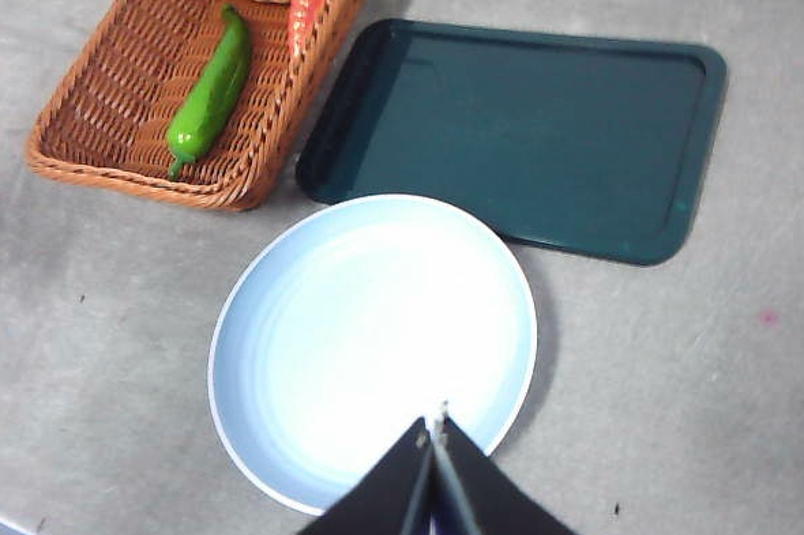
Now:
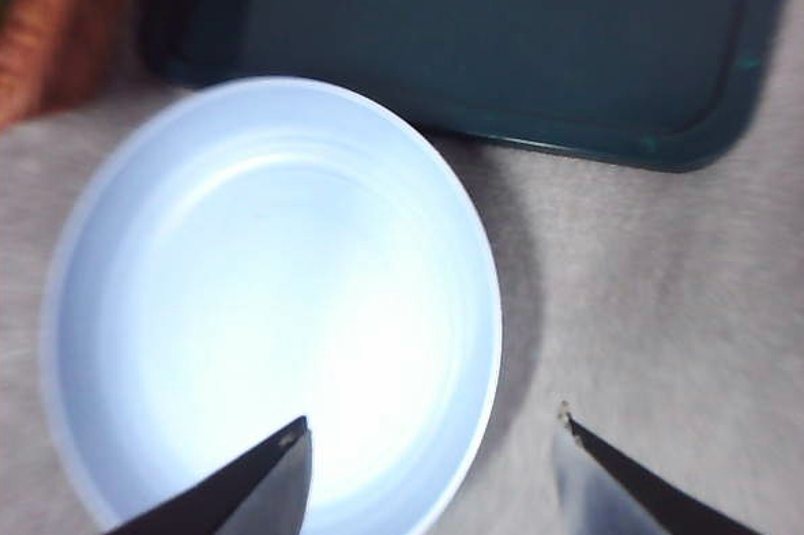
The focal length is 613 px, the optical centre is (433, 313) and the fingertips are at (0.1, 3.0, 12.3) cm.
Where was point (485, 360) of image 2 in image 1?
[524, 362]
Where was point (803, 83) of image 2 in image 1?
[716, 220]
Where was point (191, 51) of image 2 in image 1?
[333, 180]
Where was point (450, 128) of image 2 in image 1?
[502, 232]
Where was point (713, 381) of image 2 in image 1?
[667, 386]
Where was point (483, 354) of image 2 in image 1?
[523, 356]
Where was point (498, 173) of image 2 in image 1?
[531, 262]
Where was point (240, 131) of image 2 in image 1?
[364, 225]
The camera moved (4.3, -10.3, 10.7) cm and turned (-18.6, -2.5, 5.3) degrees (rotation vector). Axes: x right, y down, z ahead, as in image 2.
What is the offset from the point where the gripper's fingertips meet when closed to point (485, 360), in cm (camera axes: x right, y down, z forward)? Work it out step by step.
Same point in image 1: (524, 362)
Lens distortion: small
With the camera's turn undone = (524, 362) rotated by (18.6, 2.5, -5.3) degrees = (550, 149)
Parallax in y = 149 − 360 = -211 px
Pixels from centre = 149 − 313 = -164 px
Depth = (focal length × move down − pixels from centre × move ahead) ÷ parallax = (613 × (-10.3) − (-164) × 10.7) ÷ (-211) = (-6313.9 − (-1754.8)) ÷ (-211) = -4559.1 ÷ (-211) = 21.6 cm
Right of the camera = (x − centre x) × depth ÷ focal length = (485 − 433) × 21.6 ÷ 613 = 1.8 cm
Down from the camera = (y − centre y) × depth ÷ focal length = (360 − 313) × 21.6 ÷ 613 = 1.7 cm
From the fingertips = (right, down, depth) − fingertips = (1.8, 1.7, 21.6) − (0.1, 3.0, 12.3) = (1.7, -1.3, 9.3) cm
Would closing now pinch that exact spot? no
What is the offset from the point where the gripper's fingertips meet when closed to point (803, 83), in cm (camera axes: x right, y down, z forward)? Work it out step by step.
Same point in image 1: (716, 220)
Lens distortion: small
With the camera's turn undone = (716, 220) rotated by (18.6, 2.5, -5.3) degrees = (765, -40)
Parallax in y = -40 − 83 = -123 px
Pixels from centre = -40 − 313 = -353 px
Depth = (focal length × move down − pixels from centre × move ahead) ÷ parallax = (613 × (-10.3) − (-353) × 10.7) ÷ (-123) = (-6313.9 − (-3777.1)) ÷ (-123) = -2536.8 ÷ (-123) = 20.6 cm
Right of the camera = (x − centre x) × depth ÷ focal length = (803 − 433) × 20.6 ÷ 613 = 12.4 cm
Down from the camera = (y − centre y) × depth ÷ focal length = (83 − 313) × 20.6 ÷ 613 = -7.7 cm
From the fingertips = (right, down, depth) − fingertips = (12.4, -7.7, 20.6) − (0.1, 3.0, 12.3) = (12.3, -10.7, 8.3) cm
Would closing now pinch that exact spot? no
